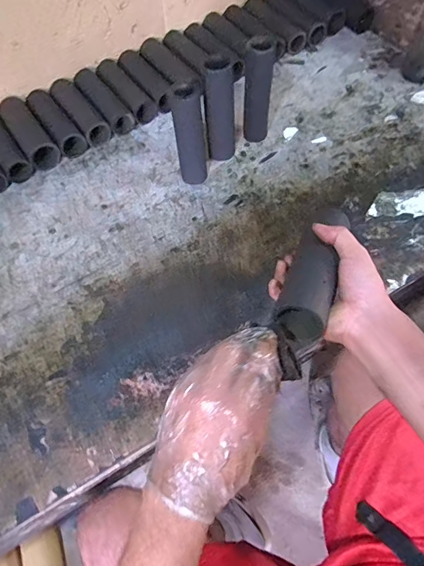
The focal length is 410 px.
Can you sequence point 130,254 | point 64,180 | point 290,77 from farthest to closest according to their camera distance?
point 290,77
point 64,180
point 130,254

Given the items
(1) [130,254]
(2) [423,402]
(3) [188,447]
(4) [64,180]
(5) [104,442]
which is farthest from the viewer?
(4) [64,180]

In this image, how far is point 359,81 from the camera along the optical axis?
0.861 meters

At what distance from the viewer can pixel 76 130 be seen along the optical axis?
0.788 meters

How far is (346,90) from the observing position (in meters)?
0.854

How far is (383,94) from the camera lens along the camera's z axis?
2.737 ft

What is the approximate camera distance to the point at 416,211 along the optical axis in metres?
0.686

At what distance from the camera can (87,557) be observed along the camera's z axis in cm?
47.5

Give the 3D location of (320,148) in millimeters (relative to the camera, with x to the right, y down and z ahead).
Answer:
(204, -254, 778)

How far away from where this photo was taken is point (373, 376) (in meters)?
0.395

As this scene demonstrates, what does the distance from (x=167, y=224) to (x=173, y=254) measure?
0.070m

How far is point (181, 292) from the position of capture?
2.086ft

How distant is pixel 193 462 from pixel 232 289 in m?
0.355

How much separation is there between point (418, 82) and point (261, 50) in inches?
15.29

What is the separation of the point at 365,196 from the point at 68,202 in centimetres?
53.3

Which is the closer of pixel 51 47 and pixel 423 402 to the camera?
pixel 423 402

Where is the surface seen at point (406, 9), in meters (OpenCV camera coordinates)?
(0.395, -0.556, 0.849)

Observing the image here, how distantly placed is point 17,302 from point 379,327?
1.757 feet

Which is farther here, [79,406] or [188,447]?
[79,406]

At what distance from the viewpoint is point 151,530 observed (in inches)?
11.55

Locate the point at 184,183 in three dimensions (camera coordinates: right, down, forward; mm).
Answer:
(-51, -185, 754)

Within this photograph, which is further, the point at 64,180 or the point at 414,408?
the point at 64,180

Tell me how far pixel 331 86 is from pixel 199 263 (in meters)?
0.507
